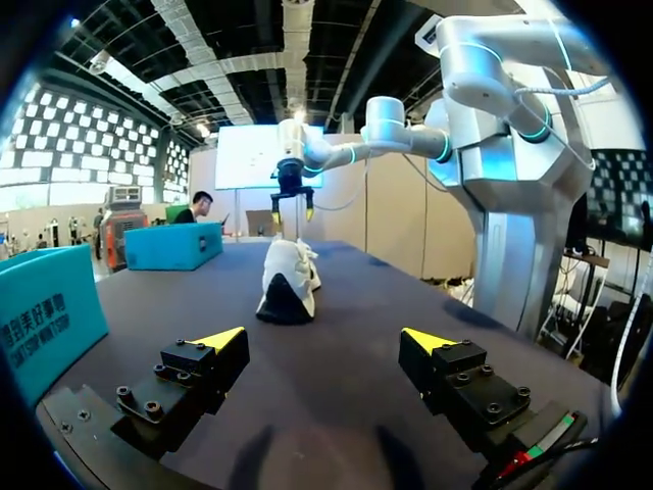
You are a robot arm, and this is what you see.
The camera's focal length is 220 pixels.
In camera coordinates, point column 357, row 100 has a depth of 468 centimeters.
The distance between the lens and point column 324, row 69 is 403 centimeters.
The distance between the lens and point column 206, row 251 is 72 centimeters.
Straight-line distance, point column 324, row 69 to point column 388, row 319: 593 centimeters.
